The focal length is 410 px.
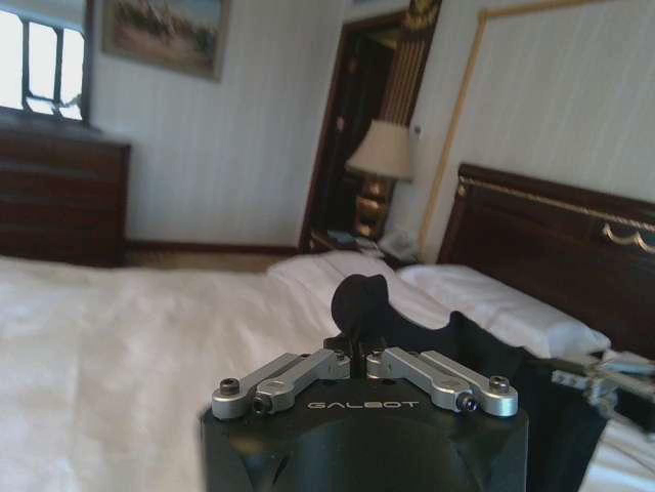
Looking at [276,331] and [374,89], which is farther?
[374,89]

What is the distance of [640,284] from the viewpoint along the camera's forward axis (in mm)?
1517

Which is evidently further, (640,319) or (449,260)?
(449,260)

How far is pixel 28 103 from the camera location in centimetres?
255.0

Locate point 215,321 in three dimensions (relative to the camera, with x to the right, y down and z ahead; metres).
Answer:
(-0.327, 0.202, 1.145)

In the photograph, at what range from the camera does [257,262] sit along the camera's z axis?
11.561ft

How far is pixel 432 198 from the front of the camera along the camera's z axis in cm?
245.0

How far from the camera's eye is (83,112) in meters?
2.701

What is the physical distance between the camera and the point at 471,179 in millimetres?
2158

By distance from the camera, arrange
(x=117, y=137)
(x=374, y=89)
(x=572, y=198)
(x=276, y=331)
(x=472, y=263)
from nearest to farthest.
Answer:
(x=276, y=331) → (x=572, y=198) → (x=472, y=263) → (x=117, y=137) → (x=374, y=89)

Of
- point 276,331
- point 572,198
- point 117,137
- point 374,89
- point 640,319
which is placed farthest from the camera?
point 374,89

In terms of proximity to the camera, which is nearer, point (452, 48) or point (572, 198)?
point (572, 198)

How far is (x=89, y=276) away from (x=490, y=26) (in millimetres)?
2265

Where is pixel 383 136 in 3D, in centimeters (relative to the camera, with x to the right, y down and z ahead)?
(31.8, -67.8, 240.9)

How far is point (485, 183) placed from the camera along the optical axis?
208.6 cm

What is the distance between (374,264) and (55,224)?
6.600ft

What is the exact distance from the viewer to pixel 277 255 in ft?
12.529

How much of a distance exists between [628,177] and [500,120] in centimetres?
70.0

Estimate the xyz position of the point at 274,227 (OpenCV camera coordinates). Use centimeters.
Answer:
(-51.6, -21.8, 376.7)

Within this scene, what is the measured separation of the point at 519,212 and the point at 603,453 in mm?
1327

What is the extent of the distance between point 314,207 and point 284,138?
66.5cm

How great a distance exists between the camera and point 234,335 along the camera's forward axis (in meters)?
1.090

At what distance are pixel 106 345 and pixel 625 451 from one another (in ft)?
3.717
